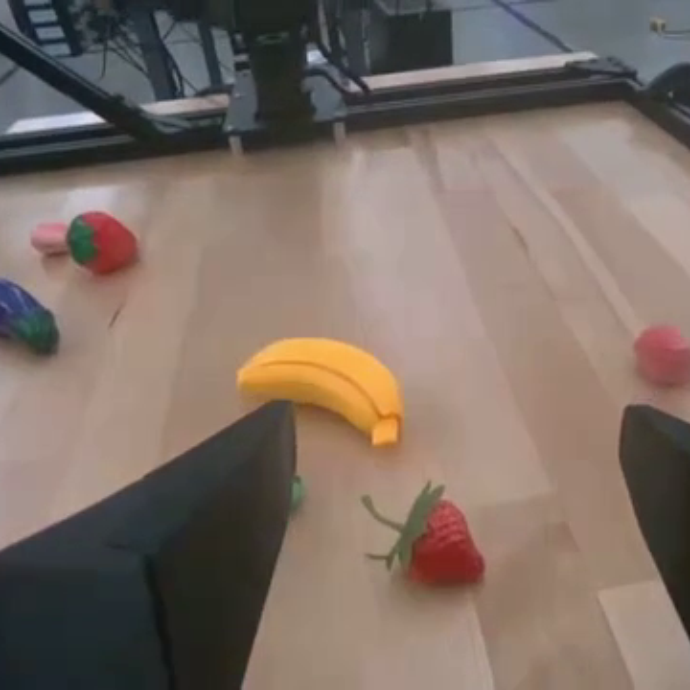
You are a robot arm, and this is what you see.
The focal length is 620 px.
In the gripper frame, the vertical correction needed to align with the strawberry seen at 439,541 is 10.5 cm down.
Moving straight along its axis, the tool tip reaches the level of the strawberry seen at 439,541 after 10.6 cm.
